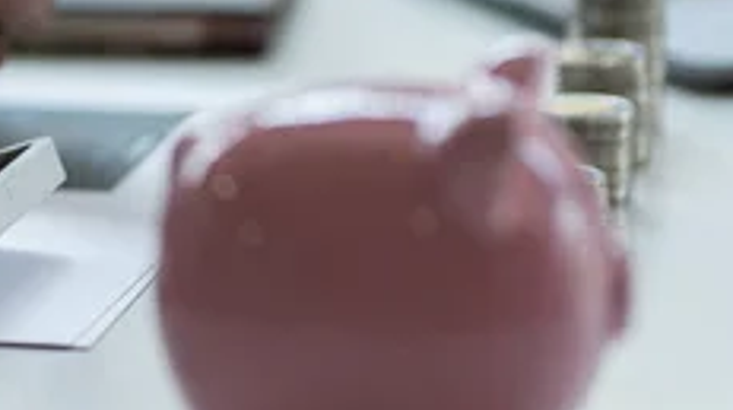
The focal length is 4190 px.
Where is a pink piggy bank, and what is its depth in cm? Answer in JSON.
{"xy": [388, 287], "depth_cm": 80.4}
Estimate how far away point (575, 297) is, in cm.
81.2
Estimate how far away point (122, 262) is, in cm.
103.2
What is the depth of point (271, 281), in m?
0.810
